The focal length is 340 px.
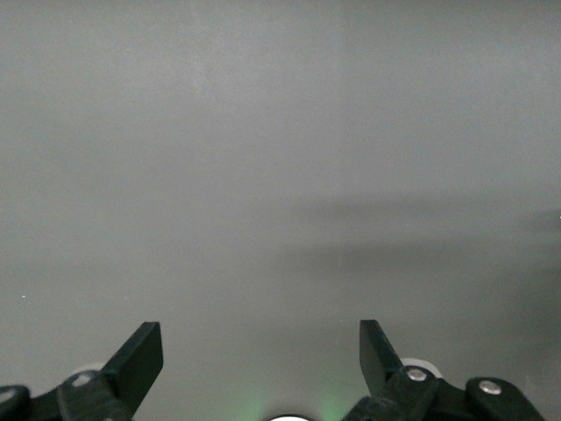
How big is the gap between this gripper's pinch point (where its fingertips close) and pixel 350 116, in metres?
0.425

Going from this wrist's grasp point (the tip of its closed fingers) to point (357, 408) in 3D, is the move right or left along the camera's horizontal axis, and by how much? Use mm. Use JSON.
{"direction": "right", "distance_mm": 29}

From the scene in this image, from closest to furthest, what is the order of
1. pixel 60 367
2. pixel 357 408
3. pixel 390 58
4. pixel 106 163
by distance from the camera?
pixel 357 408
pixel 390 58
pixel 106 163
pixel 60 367

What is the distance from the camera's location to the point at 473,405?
0.094 m

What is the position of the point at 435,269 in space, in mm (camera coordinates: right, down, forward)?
(260, 95, 580)

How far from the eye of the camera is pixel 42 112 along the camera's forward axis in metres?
0.522

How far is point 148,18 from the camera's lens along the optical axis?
19.09 inches

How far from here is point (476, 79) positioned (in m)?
0.500

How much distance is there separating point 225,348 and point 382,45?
0.570m

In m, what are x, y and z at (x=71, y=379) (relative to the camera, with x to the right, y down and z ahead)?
(-0.068, 0.053, 0.108)

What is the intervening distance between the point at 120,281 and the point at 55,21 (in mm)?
413

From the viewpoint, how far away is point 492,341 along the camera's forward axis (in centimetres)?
61.5

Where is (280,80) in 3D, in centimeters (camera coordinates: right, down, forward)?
(-0.3, -19.9, 50.4)

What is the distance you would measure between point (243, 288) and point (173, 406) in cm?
29.7

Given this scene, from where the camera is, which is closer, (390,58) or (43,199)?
(390,58)

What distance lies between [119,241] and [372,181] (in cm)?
43.3

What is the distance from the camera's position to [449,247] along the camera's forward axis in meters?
0.569

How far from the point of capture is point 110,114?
521 mm

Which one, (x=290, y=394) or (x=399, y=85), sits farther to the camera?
(x=290, y=394)

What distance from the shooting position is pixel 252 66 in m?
0.500

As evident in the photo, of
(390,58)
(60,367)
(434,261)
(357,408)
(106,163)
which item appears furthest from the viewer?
(60,367)

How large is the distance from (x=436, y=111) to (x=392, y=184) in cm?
12.6

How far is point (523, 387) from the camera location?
638 millimetres

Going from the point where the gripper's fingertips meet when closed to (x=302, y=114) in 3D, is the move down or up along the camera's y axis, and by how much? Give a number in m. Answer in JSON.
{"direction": "up", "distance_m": 0.214}

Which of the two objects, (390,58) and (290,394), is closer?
(390,58)

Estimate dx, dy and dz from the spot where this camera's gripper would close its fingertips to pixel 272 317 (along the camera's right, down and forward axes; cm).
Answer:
(-0.9, 12.2, 44.3)

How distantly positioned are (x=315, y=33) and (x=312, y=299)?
425 mm
